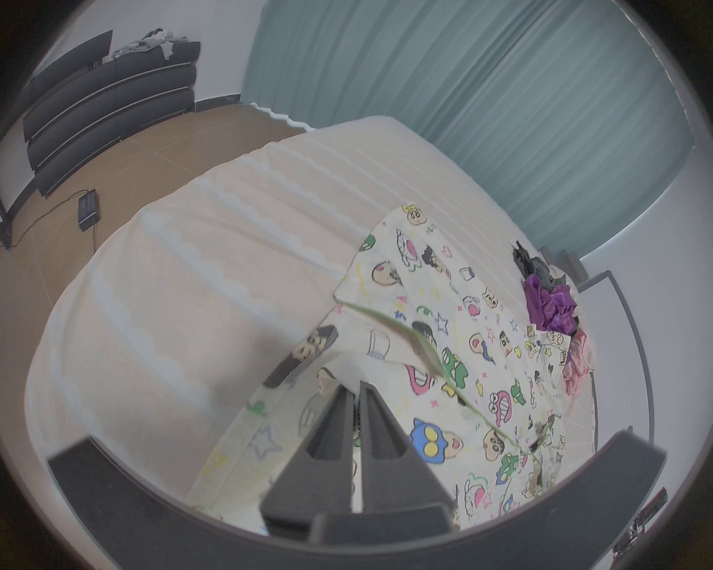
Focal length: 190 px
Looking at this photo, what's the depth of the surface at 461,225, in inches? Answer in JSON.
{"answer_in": 16}

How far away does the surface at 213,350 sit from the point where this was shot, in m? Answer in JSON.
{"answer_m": 0.11}

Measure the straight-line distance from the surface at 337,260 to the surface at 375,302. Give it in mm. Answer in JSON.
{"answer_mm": 59}

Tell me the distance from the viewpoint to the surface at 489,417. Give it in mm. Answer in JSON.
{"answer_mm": 173}

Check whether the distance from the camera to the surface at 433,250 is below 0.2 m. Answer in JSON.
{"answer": false}

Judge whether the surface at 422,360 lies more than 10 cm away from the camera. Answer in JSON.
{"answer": true}

